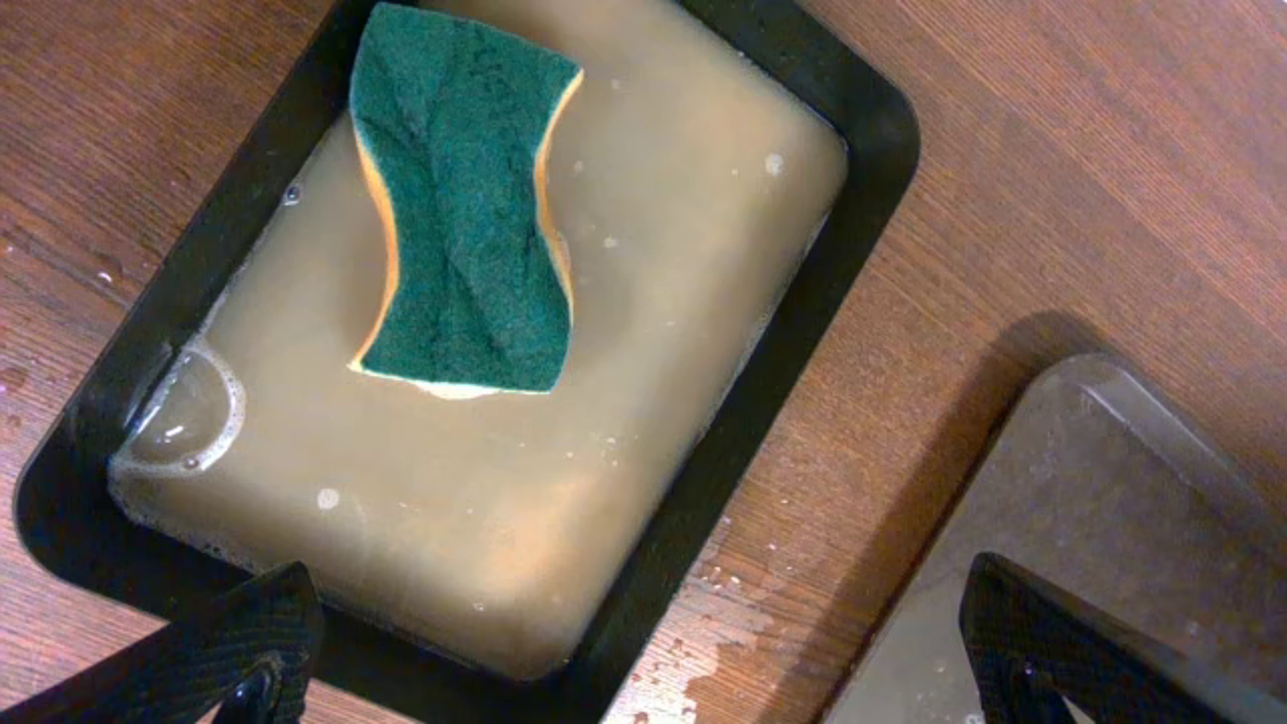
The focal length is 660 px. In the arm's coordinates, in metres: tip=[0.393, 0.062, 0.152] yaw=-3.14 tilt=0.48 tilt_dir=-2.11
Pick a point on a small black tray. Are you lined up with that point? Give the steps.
Small black tray: at (105, 554)
Going straight down, the gripper lands at: (533, 432)
Error right in the image ≈ -0.128 m
Error up in the image ≈ -0.030 m
Image right, in the arm's axes = (cos(yaw), sin(yaw)) = (cos(-3.14), sin(-3.14)) = (-1.000, -0.002)
Image up, in the arm's axes = (-sin(yaw), cos(yaw)) = (0.002, -1.000)
Move = error right · image right + error up · image up = -0.128 · (-1.000, -0.002) + (-0.030) · (0.002, -1.000) = (0.128, 0.030) m
Target = tip + move = (0.393, 0.062) + (0.128, 0.030) = (0.521, 0.092) m
Length of the move = √(0.128² + 0.030²) = 0.131 m
Lined up (within 0.02 m)? 0.131 ≥ 0.02, so no
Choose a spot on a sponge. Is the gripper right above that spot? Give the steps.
Sponge: at (463, 91)
Going straight down, the gripper lands at: (533, 432)
Error right in the image ≈ -0.026 m
Error up in the image ≈ 0.111 m
Image right, in the arm's axes = (cos(yaw), sin(yaw)) = (cos(-3.14), sin(-3.14)) = (-1.000, -0.002)
Image up, in the arm's axes = (-sin(yaw), cos(yaw)) = (0.002, -1.000)
Move = error right · image right + error up · image up = -0.026 · (-1.000, -0.002) + 0.111 · (0.002, -1.000) = (0.026, -0.111) m
Target = tip + move = (0.393, 0.062) + (0.026, -0.111) = (0.419, -0.049) m
Length of the move = √(0.026² + (-0.111)²) = 0.114 m
Lined up (within 0.02 m)? 0.114 ≥ 0.02, so no
